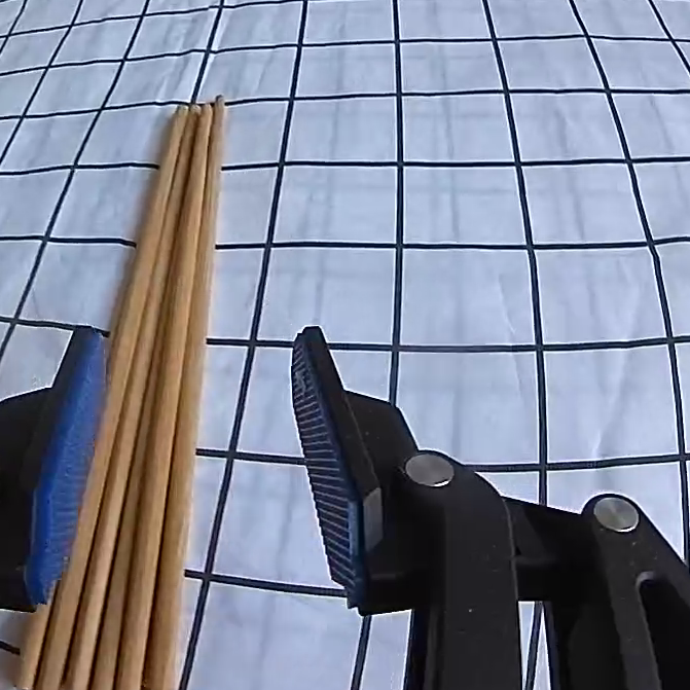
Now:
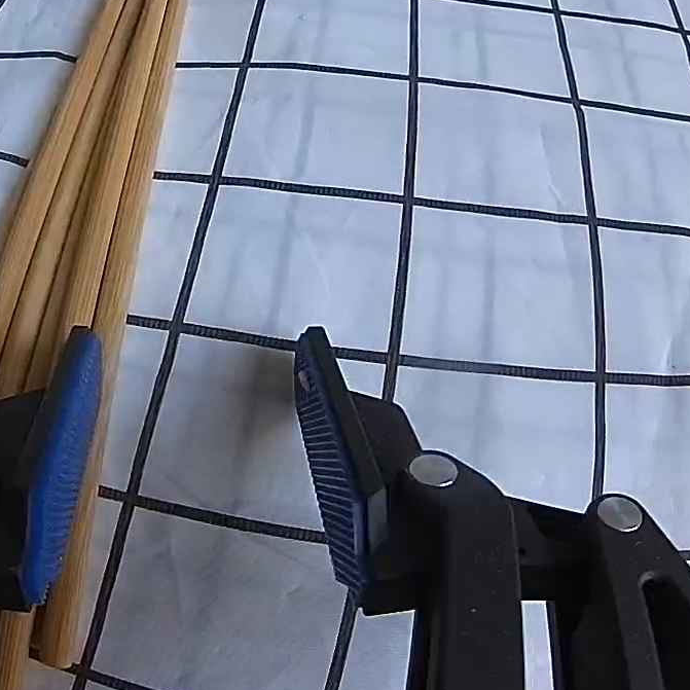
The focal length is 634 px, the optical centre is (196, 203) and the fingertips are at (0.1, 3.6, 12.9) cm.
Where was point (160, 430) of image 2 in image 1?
[225, 526]
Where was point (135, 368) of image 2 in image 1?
[204, 485]
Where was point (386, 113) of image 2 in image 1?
[379, 279]
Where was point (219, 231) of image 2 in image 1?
[258, 383]
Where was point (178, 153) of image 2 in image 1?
[223, 323]
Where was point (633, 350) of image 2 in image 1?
[570, 445]
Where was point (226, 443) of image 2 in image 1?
[273, 531]
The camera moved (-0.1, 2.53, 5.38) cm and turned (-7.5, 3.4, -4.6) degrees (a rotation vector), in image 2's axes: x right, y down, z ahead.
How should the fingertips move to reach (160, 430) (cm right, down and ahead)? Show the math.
Same point in image 1: (225, 526)
Lens distortion: too large to triangulate
Depth ≈ 12.4 cm
Right of the camera ≈ -0.7 cm
Down from the camera ≈ 4.6 cm
Offset = (right, down, depth) - fingertips = (-0.7, 4.6, 12.4) - (0.1, 3.6, 12.9) = (-0.8, 1.0, -0.5) cm
Between the fingers? yes
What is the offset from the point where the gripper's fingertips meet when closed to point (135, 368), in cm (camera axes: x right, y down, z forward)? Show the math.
Same point in image 1: (204, 485)
Lens distortion: too large to triangulate
Depth ≈ 13.2 cm
Right of the camera = (x - centre x) · depth / focal length = (135 - 196) · 13.2 / 634 = -1.3 cm
Down from the camera = (y - centre y) · depth / focal length = (368 - 203) · 13.2 / 634 = 3.4 cm
Offset = (right, down, depth) - fingertips = (-1.3, 3.4, 13.2) - (0.1, 3.6, 12.9) = (-1.4, -0.2, 0.3) cm
Between the fingers? yes
